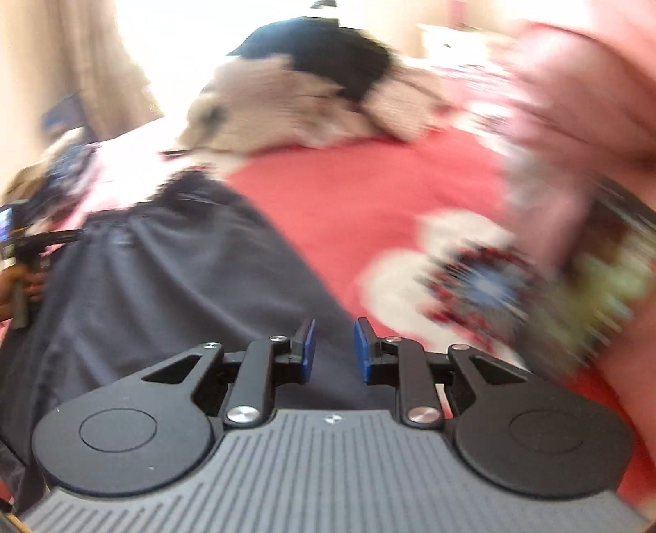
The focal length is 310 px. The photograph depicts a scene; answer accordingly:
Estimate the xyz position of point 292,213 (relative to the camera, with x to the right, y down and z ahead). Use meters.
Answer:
(-0.048, -0.053, 0.357)

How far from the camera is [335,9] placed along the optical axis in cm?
152.9

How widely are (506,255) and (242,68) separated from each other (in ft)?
1.421

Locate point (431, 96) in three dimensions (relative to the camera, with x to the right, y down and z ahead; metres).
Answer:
(0.167, -0.276, 0.450)

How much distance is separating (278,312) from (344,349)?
61mm

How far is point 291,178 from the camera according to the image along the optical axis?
0.405 meters

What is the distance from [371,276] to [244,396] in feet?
0.724

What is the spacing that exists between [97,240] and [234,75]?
316mm

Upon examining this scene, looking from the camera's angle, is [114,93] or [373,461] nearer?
[373,461]

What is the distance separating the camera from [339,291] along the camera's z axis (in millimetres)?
273

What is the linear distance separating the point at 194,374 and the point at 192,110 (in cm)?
57.3

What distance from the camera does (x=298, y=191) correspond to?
0.383 m

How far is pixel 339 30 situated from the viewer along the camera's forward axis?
395 mm

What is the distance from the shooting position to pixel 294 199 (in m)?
0.374

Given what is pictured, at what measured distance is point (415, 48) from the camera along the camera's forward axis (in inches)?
56.38

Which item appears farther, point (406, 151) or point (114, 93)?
point (114, 93)

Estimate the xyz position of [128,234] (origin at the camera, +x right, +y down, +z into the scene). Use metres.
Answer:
(-0.257, -0.031, 0.323)

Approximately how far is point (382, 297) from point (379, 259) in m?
0.044

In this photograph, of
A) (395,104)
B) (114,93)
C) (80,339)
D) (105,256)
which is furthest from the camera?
(114,93)

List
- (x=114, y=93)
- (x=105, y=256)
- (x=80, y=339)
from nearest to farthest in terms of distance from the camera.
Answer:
(x=80, y=339), (x=105, y=256), (x=114, y=93)

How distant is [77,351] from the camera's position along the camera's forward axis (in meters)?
0.226

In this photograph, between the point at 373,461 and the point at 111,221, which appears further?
the point at 111,221

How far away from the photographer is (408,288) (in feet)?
0.855
